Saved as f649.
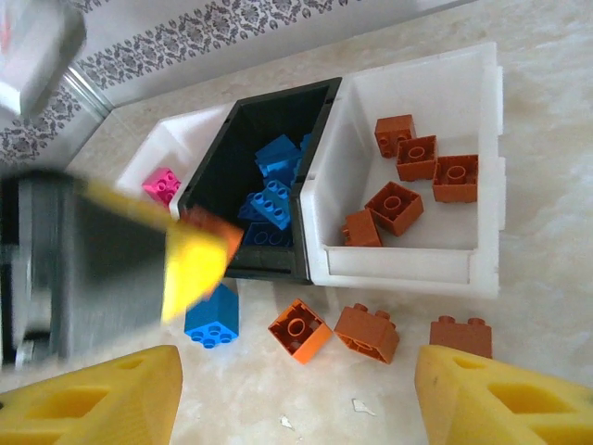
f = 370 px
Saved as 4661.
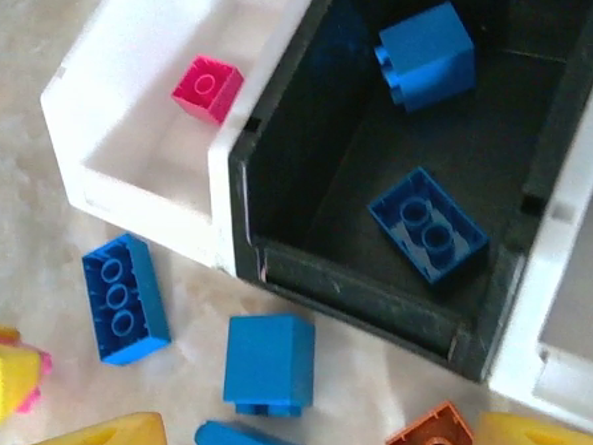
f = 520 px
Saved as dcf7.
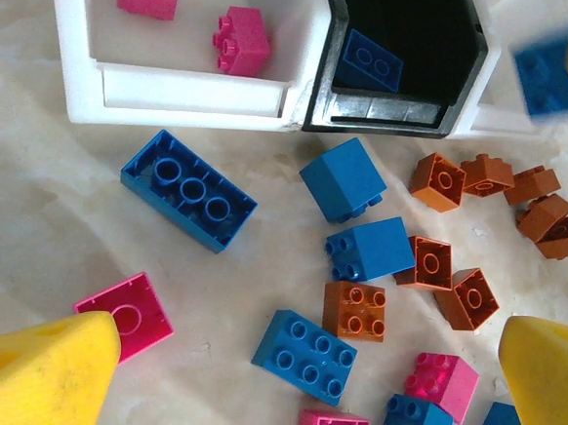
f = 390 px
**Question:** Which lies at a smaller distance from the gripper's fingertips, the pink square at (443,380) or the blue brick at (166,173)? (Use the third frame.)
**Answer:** the blue brick

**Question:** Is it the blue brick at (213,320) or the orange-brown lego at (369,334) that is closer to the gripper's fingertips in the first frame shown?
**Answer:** the orange-brown lego

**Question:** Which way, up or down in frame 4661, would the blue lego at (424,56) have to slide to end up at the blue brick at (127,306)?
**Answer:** down

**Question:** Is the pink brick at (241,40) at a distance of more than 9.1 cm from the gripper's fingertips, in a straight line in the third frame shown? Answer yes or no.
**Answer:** yes

